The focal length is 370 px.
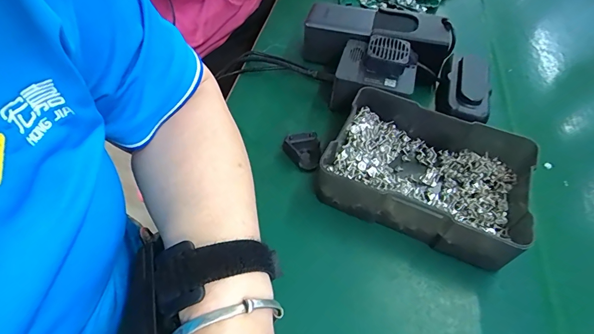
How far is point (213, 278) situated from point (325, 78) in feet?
0.858

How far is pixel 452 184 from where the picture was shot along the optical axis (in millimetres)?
331

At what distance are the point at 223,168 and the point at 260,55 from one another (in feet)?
0.742

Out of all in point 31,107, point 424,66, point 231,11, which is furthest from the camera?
point 231,11

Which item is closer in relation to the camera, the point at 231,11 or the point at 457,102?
the point at 457,102

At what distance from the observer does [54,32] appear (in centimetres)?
15.4

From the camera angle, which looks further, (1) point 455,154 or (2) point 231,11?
(2) point 231,11

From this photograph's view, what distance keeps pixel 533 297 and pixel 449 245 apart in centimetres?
7.2

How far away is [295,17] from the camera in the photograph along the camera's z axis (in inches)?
18.97

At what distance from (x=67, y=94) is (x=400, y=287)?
24.6cm

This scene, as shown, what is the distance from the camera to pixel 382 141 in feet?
1.143

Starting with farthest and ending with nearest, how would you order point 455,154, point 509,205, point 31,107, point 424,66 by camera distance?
1. point 424,66
2. point 455,154
3. point 509,205
4. point 31,107

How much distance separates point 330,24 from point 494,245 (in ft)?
0.916

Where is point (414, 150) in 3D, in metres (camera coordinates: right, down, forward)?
(0.115, -0.016, 0.355)

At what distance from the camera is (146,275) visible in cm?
23.8

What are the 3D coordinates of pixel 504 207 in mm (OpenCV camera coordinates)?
(176, 34, 309)

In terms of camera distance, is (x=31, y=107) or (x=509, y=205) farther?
(x=509, y=205)

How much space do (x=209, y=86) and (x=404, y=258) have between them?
0.683 feet

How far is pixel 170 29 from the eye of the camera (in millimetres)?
265

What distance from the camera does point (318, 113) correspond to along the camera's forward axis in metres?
0.389

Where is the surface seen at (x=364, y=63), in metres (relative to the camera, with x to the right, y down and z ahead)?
(0.068, -0.105, 0.368)

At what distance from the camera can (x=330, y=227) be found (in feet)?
1.000

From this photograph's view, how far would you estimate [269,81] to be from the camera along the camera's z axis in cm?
41.2
